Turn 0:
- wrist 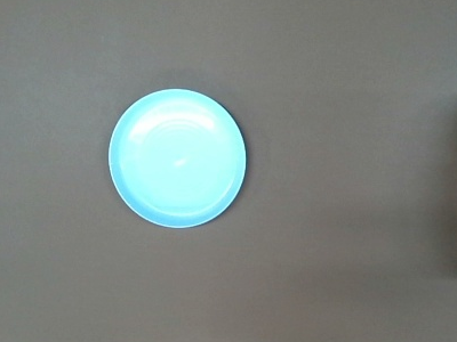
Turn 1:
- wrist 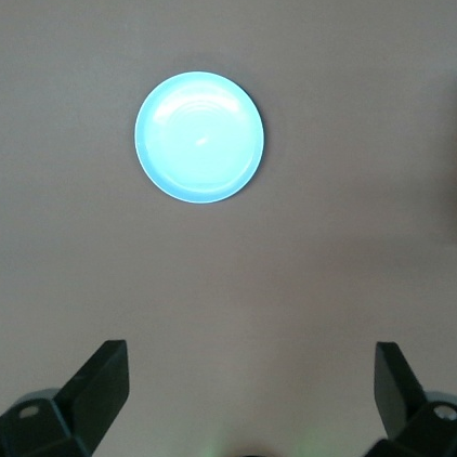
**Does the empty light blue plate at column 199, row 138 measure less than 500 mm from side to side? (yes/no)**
Yes.

